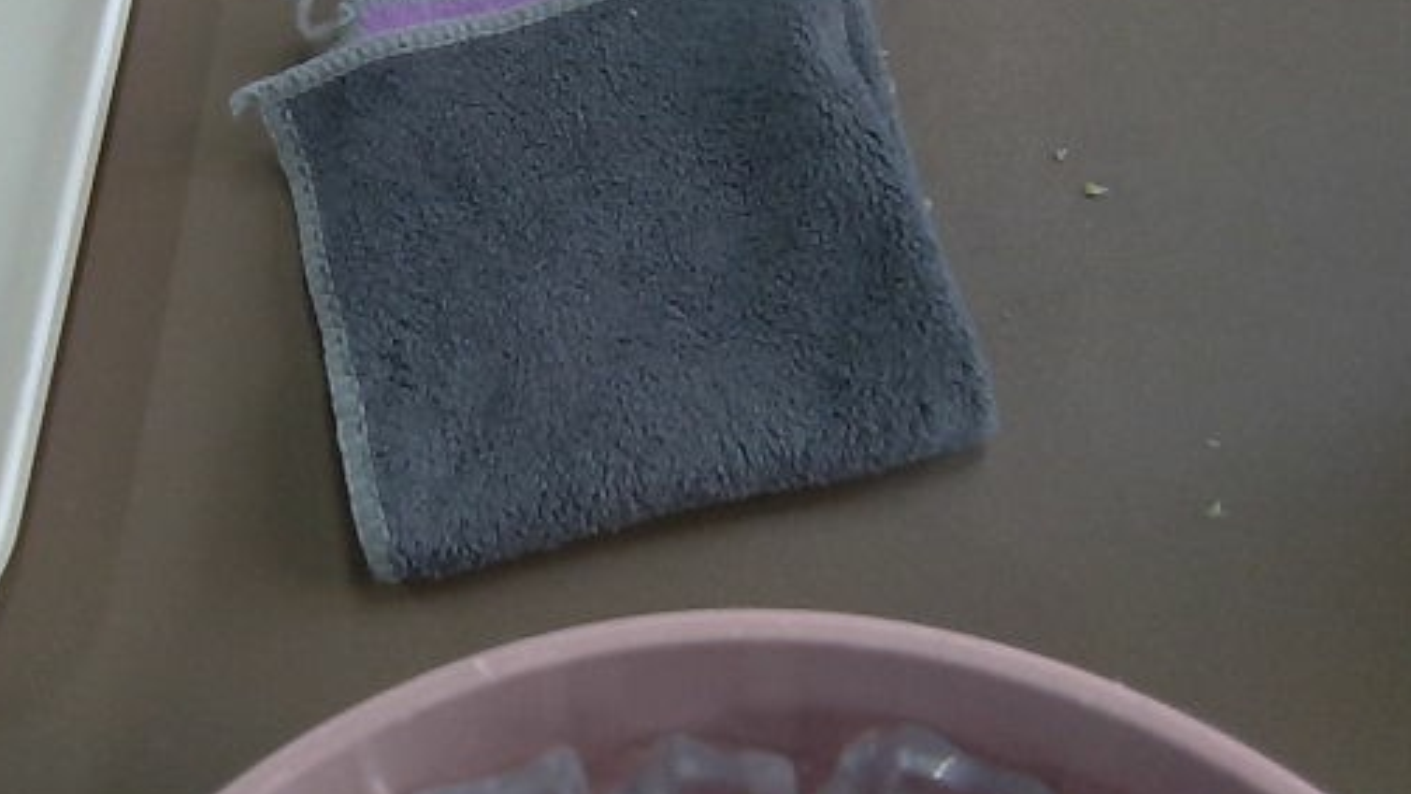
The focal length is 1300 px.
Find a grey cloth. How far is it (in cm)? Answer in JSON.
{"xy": [626, 276], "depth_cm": 25.9}
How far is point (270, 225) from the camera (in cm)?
28.2
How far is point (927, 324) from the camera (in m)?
0.242
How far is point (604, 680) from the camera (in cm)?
16.9
